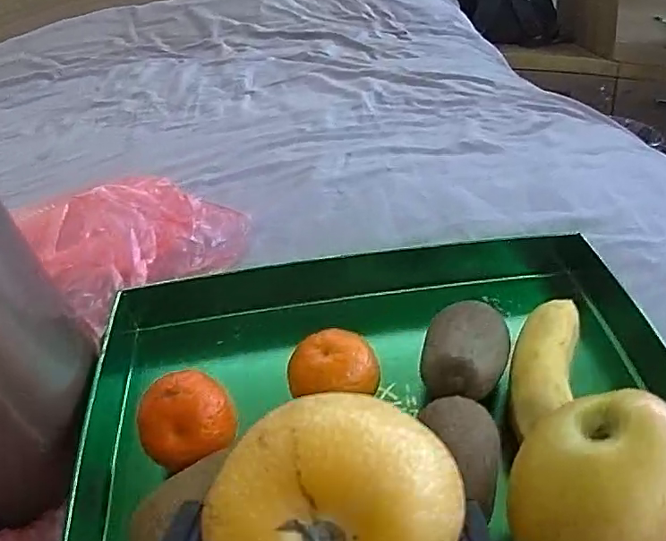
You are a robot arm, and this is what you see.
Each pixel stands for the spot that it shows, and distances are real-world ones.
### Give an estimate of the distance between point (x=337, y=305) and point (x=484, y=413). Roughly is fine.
132 mm.

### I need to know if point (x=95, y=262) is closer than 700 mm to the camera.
Yes.

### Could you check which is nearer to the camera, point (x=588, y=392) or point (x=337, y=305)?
Point (x=588, y=392).

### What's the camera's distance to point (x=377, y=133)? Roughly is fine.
578 mm.

